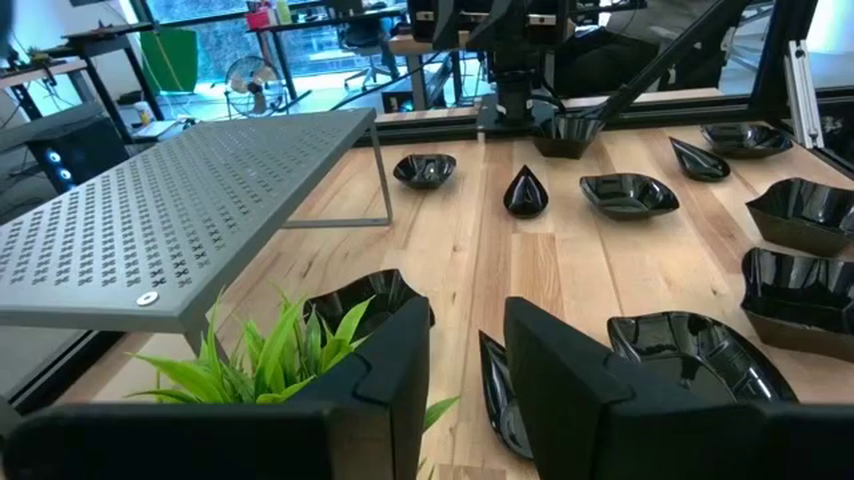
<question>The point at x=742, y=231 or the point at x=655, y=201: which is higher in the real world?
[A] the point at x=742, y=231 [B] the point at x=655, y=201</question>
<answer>B</answer>
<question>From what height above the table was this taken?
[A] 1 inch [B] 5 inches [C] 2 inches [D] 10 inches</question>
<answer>D</answer>
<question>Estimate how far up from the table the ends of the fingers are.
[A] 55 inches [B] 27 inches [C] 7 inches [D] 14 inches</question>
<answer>C</answer>
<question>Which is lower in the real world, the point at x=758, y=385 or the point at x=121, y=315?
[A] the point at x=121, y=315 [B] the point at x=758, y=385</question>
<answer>B</answer>
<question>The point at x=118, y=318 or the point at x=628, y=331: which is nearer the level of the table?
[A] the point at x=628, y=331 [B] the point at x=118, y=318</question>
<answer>A</answer>
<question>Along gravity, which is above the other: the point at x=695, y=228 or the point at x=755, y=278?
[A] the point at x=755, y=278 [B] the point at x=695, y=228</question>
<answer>A</answer>
